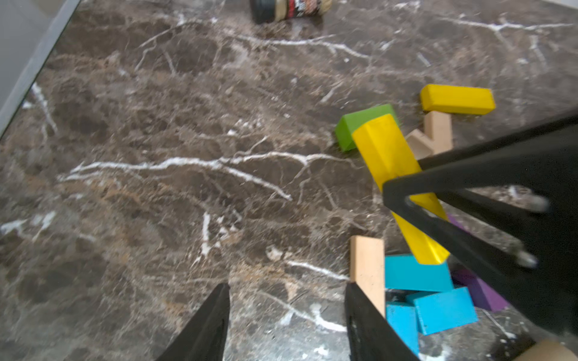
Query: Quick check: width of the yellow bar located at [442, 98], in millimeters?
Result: Close to 33 mm.
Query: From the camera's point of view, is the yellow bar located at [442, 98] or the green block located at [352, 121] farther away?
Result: That's the yellow bar.
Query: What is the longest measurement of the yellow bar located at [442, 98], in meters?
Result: I make the yellow bar located at [442, 98] about 0.097 m.
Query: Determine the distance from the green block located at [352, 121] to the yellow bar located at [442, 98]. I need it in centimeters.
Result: It comes to 14.2 cm.
